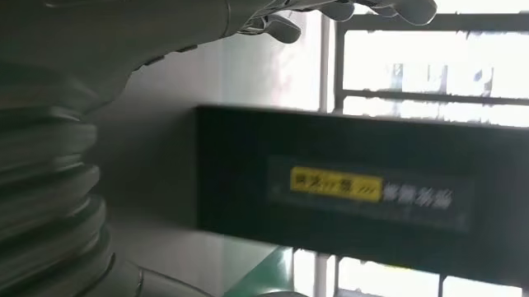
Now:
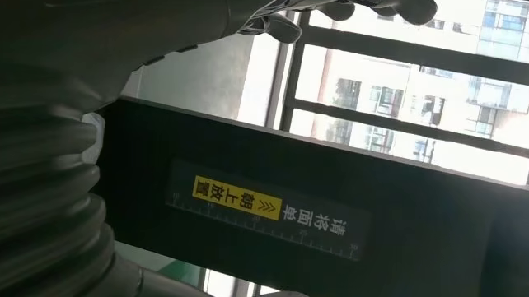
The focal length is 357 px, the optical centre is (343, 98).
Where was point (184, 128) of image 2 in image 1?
[272, 125]
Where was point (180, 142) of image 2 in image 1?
[271, 139]
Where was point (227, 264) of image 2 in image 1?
[334, 249]
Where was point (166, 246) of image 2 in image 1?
[273, 239]
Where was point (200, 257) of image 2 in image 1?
[308, 245]
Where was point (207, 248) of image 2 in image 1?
[313, 235]
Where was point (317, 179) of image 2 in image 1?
[412, 155]
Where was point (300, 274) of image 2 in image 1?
[408, 250]
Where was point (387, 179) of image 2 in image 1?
[485, 145]
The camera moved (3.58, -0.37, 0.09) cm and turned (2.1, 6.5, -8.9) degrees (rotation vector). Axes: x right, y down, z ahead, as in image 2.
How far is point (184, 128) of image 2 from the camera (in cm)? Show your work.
Same point in image 1: (272, 125)
Lens distortion: small
Corrected for the turn = (272, 125) rotated by (-2.1, -6.5, 8.9) degrees = (224, 124)
Parallax in x = 224 - 184 = 40 px
Pixels from centre = 224 - 343 = -119 px
Depth = (focal length * move right - pixels from centre * move ahead) / parallax = (357 * 3.58 - (-119) * 0.09) / 40 = (1278.06 - (-10.71)) / 40 = 1288.77 / 40 = 32.2 cm
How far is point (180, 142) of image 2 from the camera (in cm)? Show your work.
Same point in image 1: (271, 139)
Lens distortion: small
Corrected for the turn = (271, 139) rotated by (-2.1, -6.5, 8.9) degrees = (221, 138)
Parallax in x = 221 - 180 = 41 px
Pixels from centre = 221 - 343 = -122 px
Depth = (focal length * move right - pixels from centre * move ahead) / parallax = (357 * 3.58 - (-122) * 0.09) / 41 = (1278.06 - (-10.98)) / 41 = 1289.04 / 41 = 31.4 cm
